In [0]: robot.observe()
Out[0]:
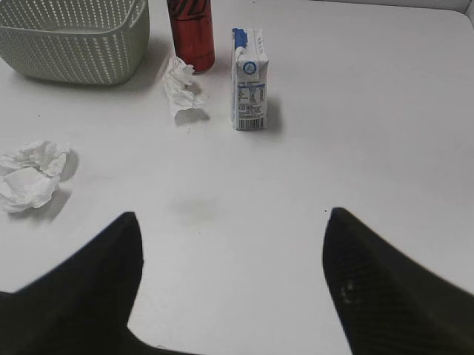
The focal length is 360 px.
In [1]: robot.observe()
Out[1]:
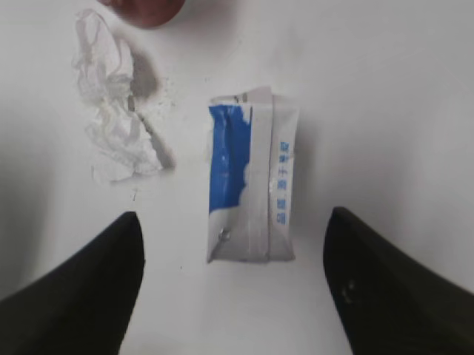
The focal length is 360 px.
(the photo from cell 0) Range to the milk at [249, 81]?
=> approx. 396 millimeters
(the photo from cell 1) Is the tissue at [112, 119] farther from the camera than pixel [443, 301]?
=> yep
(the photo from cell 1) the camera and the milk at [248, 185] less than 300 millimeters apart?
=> yep
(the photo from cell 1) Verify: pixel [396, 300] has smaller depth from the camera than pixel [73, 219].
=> yep
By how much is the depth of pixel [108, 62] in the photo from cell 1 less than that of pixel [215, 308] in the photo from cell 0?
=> 122 millimeters
